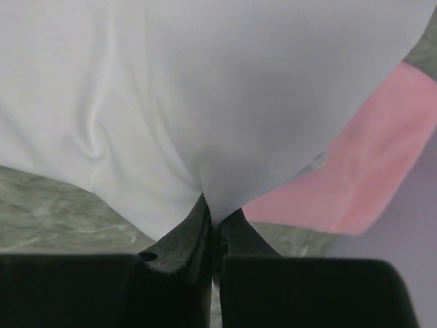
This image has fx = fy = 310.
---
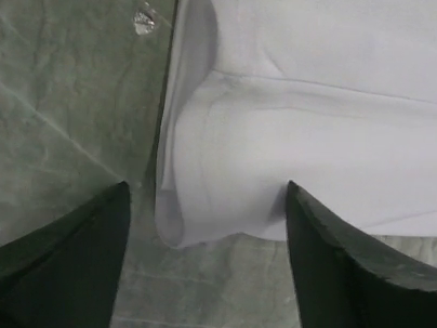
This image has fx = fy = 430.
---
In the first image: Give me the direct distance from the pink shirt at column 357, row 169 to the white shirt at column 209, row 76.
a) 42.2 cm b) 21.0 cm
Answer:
b
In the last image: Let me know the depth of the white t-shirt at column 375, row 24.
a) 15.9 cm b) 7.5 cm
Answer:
a
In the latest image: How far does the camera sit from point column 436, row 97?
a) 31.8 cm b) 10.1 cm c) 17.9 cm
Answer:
c
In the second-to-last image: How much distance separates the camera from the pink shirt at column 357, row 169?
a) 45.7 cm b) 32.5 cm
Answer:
b
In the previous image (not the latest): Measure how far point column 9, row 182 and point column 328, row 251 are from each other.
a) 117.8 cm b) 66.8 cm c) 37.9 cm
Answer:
c
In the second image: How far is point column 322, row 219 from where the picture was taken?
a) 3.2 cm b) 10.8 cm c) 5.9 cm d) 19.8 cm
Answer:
b
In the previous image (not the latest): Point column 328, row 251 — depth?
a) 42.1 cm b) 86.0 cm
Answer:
a
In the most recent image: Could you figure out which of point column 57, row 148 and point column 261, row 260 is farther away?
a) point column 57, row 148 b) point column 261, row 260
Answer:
b
